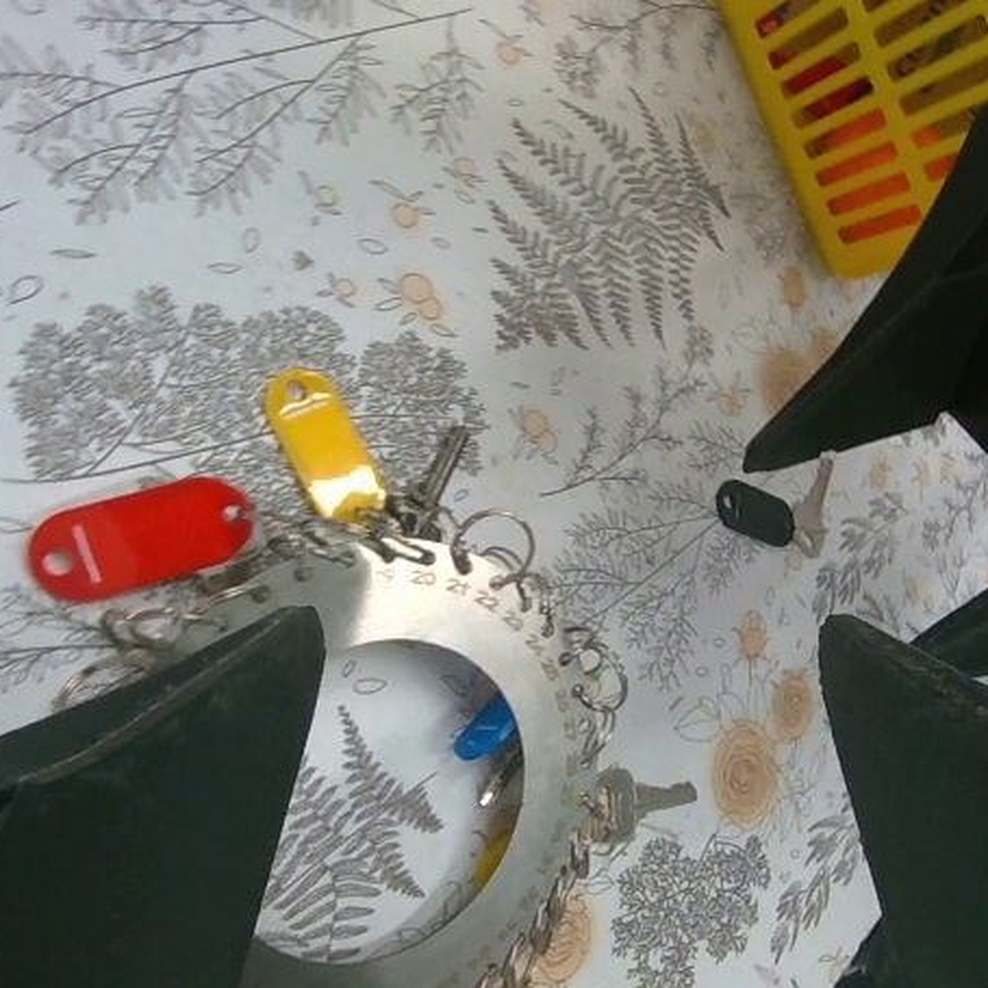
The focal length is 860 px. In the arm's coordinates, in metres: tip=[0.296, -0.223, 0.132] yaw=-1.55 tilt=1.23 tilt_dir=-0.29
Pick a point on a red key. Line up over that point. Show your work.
Red key: at (94, 552)
Going straight down, the gripper lands at: (301, 666)
Gap right in the picture ~ -0.056 m
Gap up in the picture ~ 0.023 m
Picture right, in the arm's axes = (cos(yaw), sin(yaw)) = (cos(-1.55), sin(-1.55)) = (0.021, -1.000)
Picture up, in the arm's axes = (-sin(yaw), cos(yaw)) = (1.000, 0.021)
Move = gap right * picture right + gap up * picture up = -0.056 * (0.021, -1.000) + 0.023 * (1.000, 0.021) = (0.022, 0.056) m
Target = tip + move = (0.296, -0.223) + (0.022, 0.056) = (0.318, -0.167) m
Distance to move = sqrt(0.022**2 + 0.056**2) = 0.060 m
Lined up already (within 0.02 m)? 0.060 >= 0.02, so no
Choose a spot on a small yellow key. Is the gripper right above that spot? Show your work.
Small yellow key: at (311, 422)
Going straight down, the gripper lands at: (301, 666)
Gap right in the picture ~ -0.005 m
Gap up in the picture ~ 0.068 m
Picture right, in the arm's axes = (cos(yaw), sin(yaw)) = (cos(-1.55), sin(-1.55)) = (0.021, -1.000)
Picture up, in the arm's axes = (-sin(yaw), cos(yaw)) = (1.000, 0.021)
Move = gap right * picture right + gap up * picture up = -0.005 * (0.021, -1.000) + 0.068 * (1.000, 0.021) = (0.068, 0.006) m
Target = tip + move = (0.296, -0.223) + (0.068, 0.006) = (0.364, -0.217) m
Distance to move = sqrt(0.068**2 + 0.006**2) = 0.068 m
Lined up (within 0.02 m)? 0.068 >= 0.02, so no
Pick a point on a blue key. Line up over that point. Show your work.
Blue key: at (489, 732)
Going straight down, the gripper lands at: (301, 666)
Gap right in the picture ~ 0.053 m
Gap up in the picture ~ -0.017 m
Picture right, in the arm's axes = (cos(yaw), sin(yaw)) = (cos(-1.55), sin(-1.55)) = (0.021, -1.000)
Picture up, in the arm's axes = (-sin(yaw), cos(yaw)) = (1.000, 0.021)
Move = gap right * picture right + gap up * picture up = 0.053 * (0.021, -1.000) + (-0.017) * (1.000, 0.021) = (-0.016, -0.053) m
Target = tip + move = (0.296, -0.223) + (-0.016, -0.053) = (0.280, -0.276) m
Distance to move = sqrt((-0.016)**2 + (-0.053)**2) = 0.055 m
Lined up already (within 0.02 m)? 0.055 >= 0.02, so no
